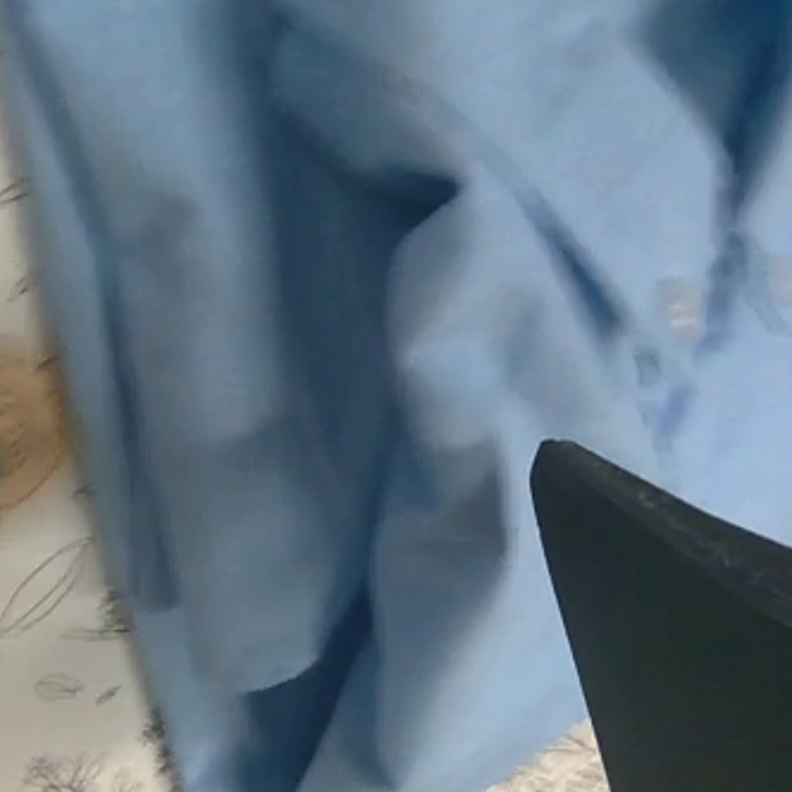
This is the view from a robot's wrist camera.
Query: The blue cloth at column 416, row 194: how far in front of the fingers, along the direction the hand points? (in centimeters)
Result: 3.0 cm.
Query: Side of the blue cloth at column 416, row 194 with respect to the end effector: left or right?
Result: Right.
